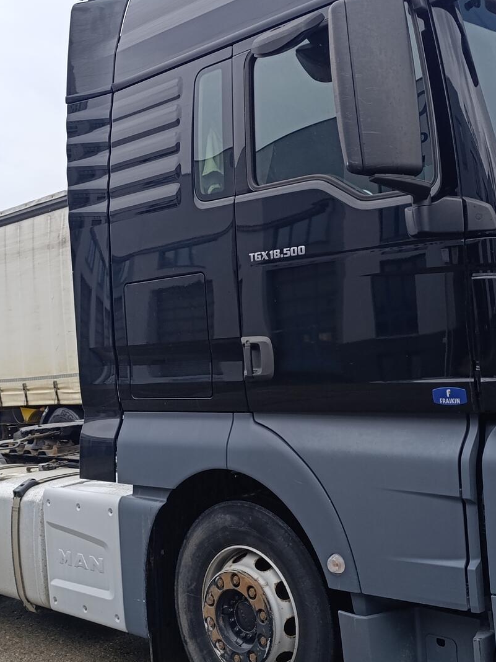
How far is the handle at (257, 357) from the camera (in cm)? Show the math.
Opposite edges: (257, 335), (257, 379)
Actual span ≈ 17.9 cm
Apparent span = 379 - 335 = 44 px
Focal length ≈ 840 px
Distance = focal length * actual span / apparent span = 840 * 17.9 / 44 = 341.7 cm
